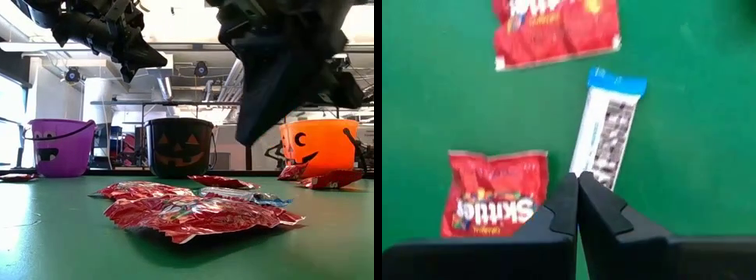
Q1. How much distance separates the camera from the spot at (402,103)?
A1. 0.196 m

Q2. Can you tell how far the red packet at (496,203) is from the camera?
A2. 0.160 m

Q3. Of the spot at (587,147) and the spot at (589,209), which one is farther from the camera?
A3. The spot at (587,147)

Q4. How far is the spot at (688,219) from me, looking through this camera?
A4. 0.142 m

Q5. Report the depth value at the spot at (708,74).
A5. 0.141 m

